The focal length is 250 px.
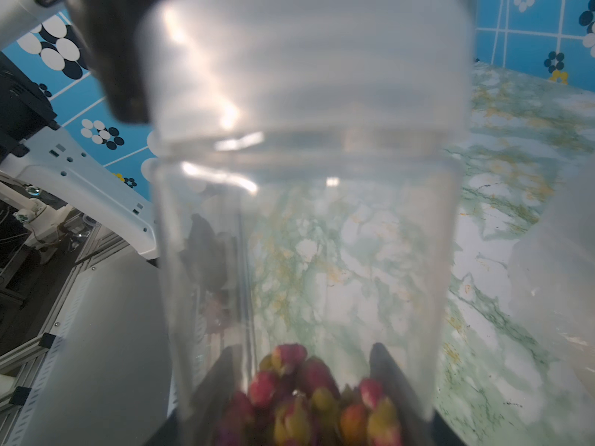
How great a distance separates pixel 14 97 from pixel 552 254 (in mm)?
484

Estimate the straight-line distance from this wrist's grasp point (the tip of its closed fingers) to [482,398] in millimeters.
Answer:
286

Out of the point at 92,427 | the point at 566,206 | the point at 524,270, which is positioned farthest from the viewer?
the point at 92,427

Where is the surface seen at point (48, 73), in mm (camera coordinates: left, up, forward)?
(516, 289, 505)

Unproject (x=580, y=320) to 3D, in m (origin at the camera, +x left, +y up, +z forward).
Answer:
(-0.143, -0.046, 0.127)

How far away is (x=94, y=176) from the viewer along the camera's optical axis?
0.32 metres

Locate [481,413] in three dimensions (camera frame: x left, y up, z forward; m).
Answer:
(-0.188, -0.182, 0.260)

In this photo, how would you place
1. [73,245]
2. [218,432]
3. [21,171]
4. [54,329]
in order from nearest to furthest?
[218,432], [21,171], [54,329], [73,245]

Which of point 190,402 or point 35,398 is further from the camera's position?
point 35,398

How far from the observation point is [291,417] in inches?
2.53

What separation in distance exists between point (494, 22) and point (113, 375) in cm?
102.8

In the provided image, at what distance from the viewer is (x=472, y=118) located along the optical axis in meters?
0.51

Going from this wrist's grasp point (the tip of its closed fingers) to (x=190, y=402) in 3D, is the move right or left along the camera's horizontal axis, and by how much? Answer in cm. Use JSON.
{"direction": "left", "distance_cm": 2.7}

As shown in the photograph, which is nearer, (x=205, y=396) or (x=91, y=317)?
(x=205, y=396)

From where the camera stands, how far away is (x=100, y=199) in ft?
1.06

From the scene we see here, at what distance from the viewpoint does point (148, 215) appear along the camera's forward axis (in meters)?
0.38

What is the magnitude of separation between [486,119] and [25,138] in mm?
721

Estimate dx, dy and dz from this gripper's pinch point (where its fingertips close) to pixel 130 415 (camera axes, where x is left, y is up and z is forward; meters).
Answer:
(0.271, -0.242, 0.310)

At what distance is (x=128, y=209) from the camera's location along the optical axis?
13.87 inches

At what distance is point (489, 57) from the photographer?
22.92 inches

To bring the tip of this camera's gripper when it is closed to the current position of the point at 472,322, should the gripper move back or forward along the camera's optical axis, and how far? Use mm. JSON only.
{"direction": "forward", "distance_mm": 212}

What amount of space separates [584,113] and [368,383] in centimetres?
62.6

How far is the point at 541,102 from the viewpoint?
18.46 inches

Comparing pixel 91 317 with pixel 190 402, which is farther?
pixel 91 317

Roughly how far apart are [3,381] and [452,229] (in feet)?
3.18

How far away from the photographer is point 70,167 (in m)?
0.30

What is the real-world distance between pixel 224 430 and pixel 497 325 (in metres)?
0.35
